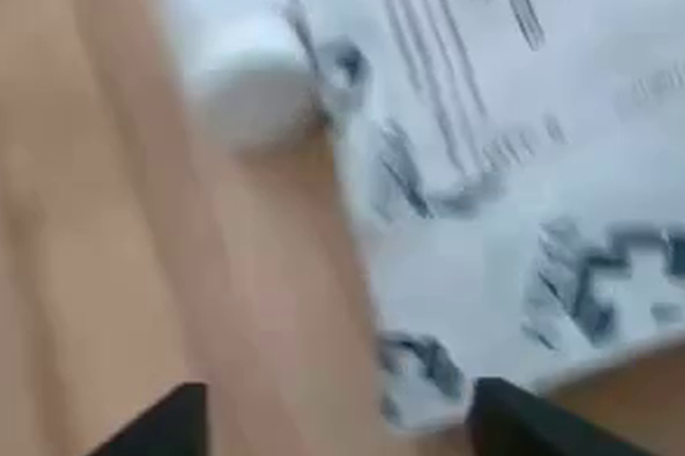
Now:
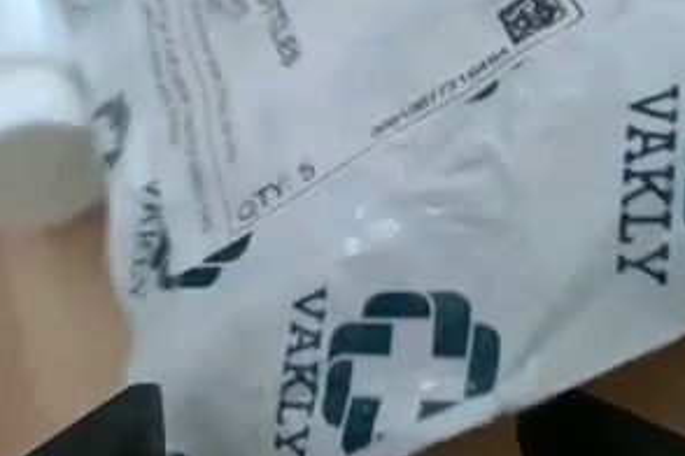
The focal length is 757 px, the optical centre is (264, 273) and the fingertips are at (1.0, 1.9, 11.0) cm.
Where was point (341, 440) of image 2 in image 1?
[588, 336]
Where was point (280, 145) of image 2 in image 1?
[527, 106]
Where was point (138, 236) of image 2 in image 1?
[384, 168]
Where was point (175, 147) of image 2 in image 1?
[418, 97]
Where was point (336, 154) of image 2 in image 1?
[580, 117]
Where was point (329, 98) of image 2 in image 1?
[574, 73]
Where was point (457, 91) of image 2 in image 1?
out of view
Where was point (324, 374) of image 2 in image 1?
[572, 286]
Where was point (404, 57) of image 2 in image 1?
[643, 46]
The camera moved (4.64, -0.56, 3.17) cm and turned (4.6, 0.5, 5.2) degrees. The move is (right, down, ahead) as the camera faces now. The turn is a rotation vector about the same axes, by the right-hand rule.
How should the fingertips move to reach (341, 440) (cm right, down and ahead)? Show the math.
Same point in image 1: (588, 336)
Lens distortion: small
With the camera's turn undone = (588, 336) rotated by (-4.6, -0.5, -5.2) degrees = (590, 368)
Disparity in x = 590 - 341 = 249 px
Pixels from centre = 590 - 264 = 326 px
Depth = (focal length · move right - pixels from centre · move ahead) / disparity = (757 · 4.64 - 326 · 3.17) / 249 = (3512.48 - 1033.42) / 249 = 2479.06 / 249 = 10.0 cm
Right of the camera = (x - centre x) · depth / focal length = (341 - 264) · 10.0 / 757 = 1.0 cm
Down from the camera = (y - centre y) · depth / focal length = (440 - 273) · 10.0 / 757 = 2.2 cm
From the fingertips = (right, down, depth) - fingertips = (1.0, 2.2, 10.0) - (1.0, 1.9, 11.0) = (0.0, 0.3, -1.0) cm
Between the fingers? yes
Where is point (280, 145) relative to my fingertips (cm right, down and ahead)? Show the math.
Same point in image 1: (527, 106)
Lens distortion: small
With the camera's turn undone = (527, 106) rotated by (-4.6, -0.5, -5.2) degrees = (502, 147)
Disparity in x = 502 - 280 = 222 px
Pixels from centre = 502 - 264 = 238 px
Depth = (focal length · move right - pixels from centre · move ahead) / disparity = (757 · 4.64 - 238 · 3.17) / 222 = (3512.48 - 754.46) / 222 = 2758.02 / 222 = 12.4 cm
Right of the camera = (x - centre x) · depth / focal length = (280 - 264) · 12.4 / 757 = 0.3 cm
Down from the camera = (y - centre y) · depth / focal length = (145 - 273) · 12.4 / 757 = -2.1 cm
From the fingertips = (right, down, depth) - fingertips = (0.3, -2.1, 12.4) - (1.0, 1.9, 11.0) = (-0.7, -4.0, 1.4) cm
Between the fingers? no
